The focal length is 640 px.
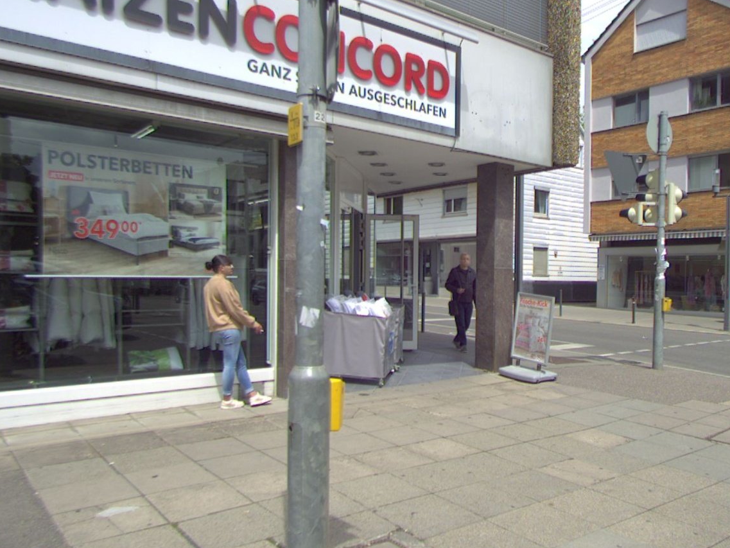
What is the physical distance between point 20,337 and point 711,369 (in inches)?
377

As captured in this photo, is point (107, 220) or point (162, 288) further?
point (162, 288)

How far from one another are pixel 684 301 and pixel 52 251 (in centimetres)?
2531

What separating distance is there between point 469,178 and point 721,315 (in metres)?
16.3

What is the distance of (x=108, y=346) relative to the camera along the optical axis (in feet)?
23.6

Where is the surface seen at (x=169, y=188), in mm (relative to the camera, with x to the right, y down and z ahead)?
(-1883, -799, 6491)

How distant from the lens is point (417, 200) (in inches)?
1318

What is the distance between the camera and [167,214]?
6.61 metres

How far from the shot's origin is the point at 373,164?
960 cm

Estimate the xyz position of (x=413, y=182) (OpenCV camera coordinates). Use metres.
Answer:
(0.89, -1.57, 11.28)

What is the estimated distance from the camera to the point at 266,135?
6.93m

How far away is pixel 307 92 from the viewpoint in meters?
2.43

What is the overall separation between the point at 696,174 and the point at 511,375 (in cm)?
1821

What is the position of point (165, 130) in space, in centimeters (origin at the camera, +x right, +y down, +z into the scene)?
(-234, -164, 794)

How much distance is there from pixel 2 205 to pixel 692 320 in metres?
19.4

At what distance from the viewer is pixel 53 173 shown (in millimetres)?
6067

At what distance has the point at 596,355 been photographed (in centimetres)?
1094

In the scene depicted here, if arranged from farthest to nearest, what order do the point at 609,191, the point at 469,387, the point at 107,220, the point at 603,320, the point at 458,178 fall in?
1. the point at 609,191
2. the point at 603,320
3. the point at 458,178
4. the point at 469,387
5. the point at 107,220

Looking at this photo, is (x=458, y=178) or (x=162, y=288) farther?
(x=458, y=178)

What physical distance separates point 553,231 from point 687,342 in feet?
59.5

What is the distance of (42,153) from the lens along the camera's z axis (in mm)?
6036

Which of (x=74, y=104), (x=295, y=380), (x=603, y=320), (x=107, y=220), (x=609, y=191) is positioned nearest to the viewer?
(x=74, y=104)

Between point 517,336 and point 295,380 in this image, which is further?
point 517,336
